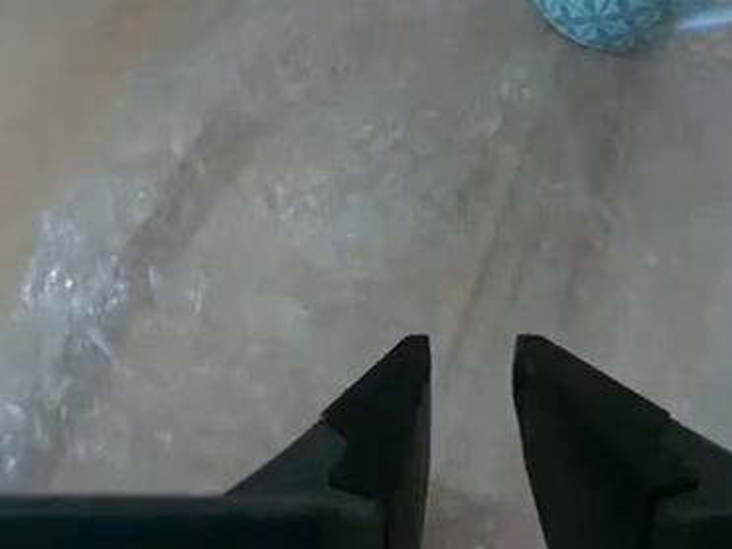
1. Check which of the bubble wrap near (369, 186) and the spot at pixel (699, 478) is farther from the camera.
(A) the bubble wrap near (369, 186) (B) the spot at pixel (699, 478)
A
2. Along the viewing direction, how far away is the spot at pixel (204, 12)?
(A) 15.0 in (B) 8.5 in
B
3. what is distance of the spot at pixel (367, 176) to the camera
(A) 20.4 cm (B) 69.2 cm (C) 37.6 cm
A
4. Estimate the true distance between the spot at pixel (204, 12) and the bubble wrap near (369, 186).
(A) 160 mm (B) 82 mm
B
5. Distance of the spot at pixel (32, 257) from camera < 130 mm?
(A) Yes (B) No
B
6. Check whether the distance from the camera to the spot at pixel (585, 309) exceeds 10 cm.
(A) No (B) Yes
B
